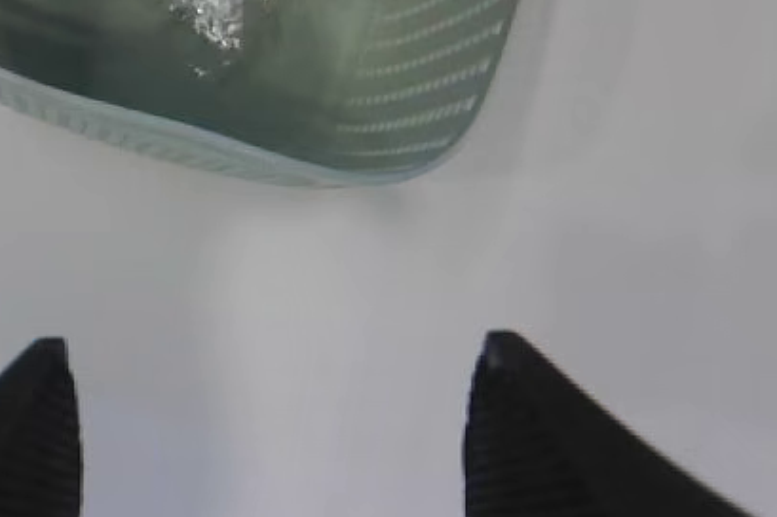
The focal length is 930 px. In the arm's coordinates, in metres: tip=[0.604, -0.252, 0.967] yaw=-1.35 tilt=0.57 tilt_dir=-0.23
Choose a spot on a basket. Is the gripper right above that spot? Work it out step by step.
Basket: at (428, 109)
Going straight down, the gripper lands at: (104, 292)
Gap right in the picture ≈ 0.085 m
Gap up in the picture ≈ 0.053 m
Picture right, in the arm's axes = (cos(yaw), sin(yaw)) = (cos(-1.35), sin(-1.35)) = (0.219, -0.976)
Picture up, in the arm's axes = (-sin(yaw), cos(yaw)) = (0.976, 0.219)
Move = gap right · picture right + gap up · picture up = 0.085 · (0.219, -0.976) + 0.053 · (0.976, 0.219) = (0.070, -0.071) m
Goal = tip + move = (0.604, -0.252) + (0.070, -0.071) = (0.674, -0.323) m
Distance to move = √(0.070² + (-0.071)²) = 0.100 m
Lined up (within 0.02 m)? 0.100 ≥ 0.02, so no
